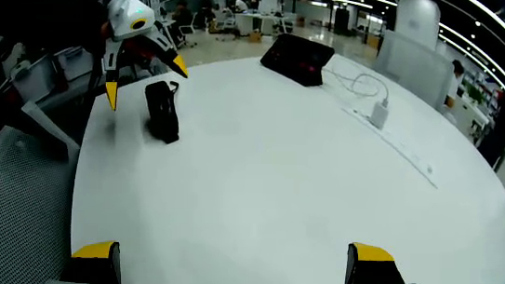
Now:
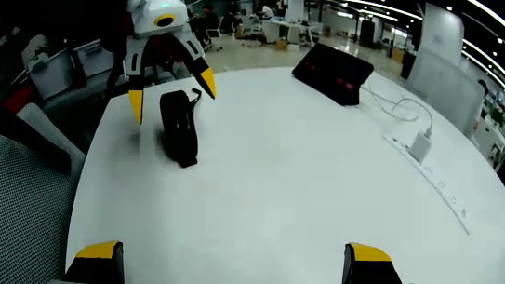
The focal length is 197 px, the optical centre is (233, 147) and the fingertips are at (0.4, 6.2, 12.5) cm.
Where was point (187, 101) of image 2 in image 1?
[168, 89]
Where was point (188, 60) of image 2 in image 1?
[160, 52]
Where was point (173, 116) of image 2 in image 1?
[157, 101]
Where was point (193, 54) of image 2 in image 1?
[164, 47]
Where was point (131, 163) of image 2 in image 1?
[123, 149]
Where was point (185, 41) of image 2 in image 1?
[155, 38]
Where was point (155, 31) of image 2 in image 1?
[130, 33]
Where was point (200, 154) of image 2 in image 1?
[181, 134]
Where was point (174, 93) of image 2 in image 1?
[156, 84]
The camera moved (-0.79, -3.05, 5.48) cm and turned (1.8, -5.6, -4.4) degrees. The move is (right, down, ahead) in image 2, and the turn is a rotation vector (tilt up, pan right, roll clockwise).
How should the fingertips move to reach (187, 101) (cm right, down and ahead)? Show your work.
Match in image 1: (168, 89)
Lens distortion: small
Corrected for the turn = (168, 89) rotated by (-1.8, 5.6, 4.4) degrees = (193, 93)
Disparity in y = 93 − 101 = -8 px, too small to triangulate
Estimated depth ≈ 28.0 cm
Right of the camera ≈ -6.9 cm
Down from the camera ≈ -6.9 cm
From the fingertips = (right, down, depth) − fingertips = (-6.9, -6.9, 28.0) − (0.4, 6.2, 12.5) = (-7.3, -13.1, 15.5) cm
Between the fingers? no
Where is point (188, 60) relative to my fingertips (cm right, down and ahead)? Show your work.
Match in image 1: (160, 52)
Lens distortion: too large to triangulate
Estimated depth ≈ 26.8 cm
Right of the camera ≈ -6.8 cm
Down from the camera ≈ -13.0 cm
From the fingertips = (right, down, depth) − fingertips = (-6.8, -13.0, 26.8) − (0.4, 6.2, 12.5) = (-7.2, -19.2, 14.3) cm
Between the fingers? no
